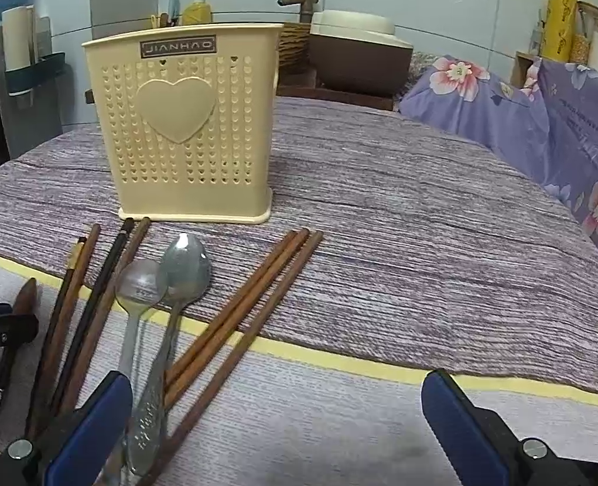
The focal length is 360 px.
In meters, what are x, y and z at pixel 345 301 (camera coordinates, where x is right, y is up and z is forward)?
(0.030, -0.037, 0.225)

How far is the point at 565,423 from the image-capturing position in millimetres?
148

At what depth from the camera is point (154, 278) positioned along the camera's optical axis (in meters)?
0.21

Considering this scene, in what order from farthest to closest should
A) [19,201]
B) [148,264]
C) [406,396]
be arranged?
[19,201] → [148,264] → [406,396]

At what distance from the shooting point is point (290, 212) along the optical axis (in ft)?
1.00

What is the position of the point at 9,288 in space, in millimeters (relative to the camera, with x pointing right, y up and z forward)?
(-219, -30, 206)

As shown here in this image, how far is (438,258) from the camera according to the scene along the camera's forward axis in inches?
10.57

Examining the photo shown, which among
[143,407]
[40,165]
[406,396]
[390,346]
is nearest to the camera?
[143,407]

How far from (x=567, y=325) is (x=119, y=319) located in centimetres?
31.4

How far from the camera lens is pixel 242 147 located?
25.2cm

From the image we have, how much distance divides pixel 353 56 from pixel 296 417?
714 millimetres

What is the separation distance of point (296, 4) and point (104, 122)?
3.488ft

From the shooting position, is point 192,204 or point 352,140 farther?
point 352,140

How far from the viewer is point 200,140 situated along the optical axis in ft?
0.81

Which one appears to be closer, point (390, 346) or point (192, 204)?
point (390, 346)

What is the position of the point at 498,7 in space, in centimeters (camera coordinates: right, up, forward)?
(69.6, 82.2, 89.8)

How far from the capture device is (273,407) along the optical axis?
0.16 m

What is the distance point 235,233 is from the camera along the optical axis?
0.28m

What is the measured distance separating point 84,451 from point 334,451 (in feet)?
0.38

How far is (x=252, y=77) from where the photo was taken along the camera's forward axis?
0.22 meters

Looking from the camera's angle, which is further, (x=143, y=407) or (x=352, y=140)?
(x=352, y=140)

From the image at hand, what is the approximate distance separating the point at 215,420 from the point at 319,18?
30.67 inches

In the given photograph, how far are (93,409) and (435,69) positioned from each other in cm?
87.0
